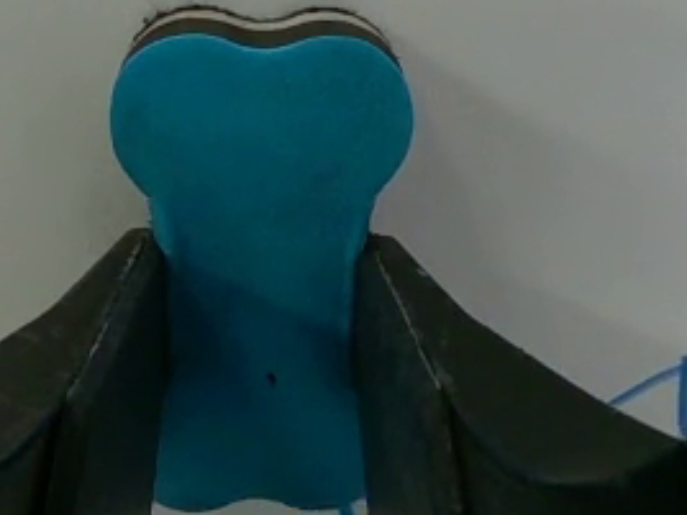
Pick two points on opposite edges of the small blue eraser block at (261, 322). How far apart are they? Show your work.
Actual size ~ 6.7 cm
Edge pixels: (261, 21), (261, 498)
Size in pixels = 498 - 21 = 477 px
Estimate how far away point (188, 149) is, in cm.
12.9
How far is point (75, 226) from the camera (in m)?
0.144
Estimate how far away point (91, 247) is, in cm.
14.5
